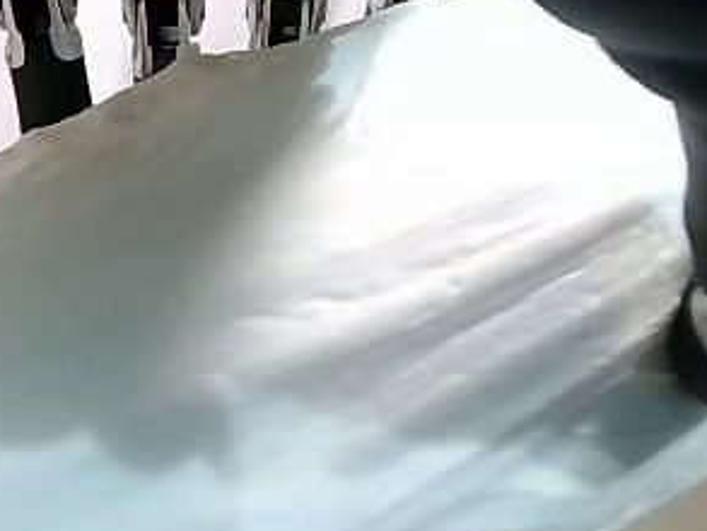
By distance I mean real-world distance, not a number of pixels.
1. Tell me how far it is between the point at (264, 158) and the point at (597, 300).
That's roughly 4.8 centimeters.
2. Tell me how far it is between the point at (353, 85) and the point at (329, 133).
That's roughly 0.8 centimeters.
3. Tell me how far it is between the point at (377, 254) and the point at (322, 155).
That's roughly 1.6 centimeters.
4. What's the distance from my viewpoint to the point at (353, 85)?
11.0 centimeters from the camera.
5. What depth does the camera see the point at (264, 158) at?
I'd say 10.5 centimeters.
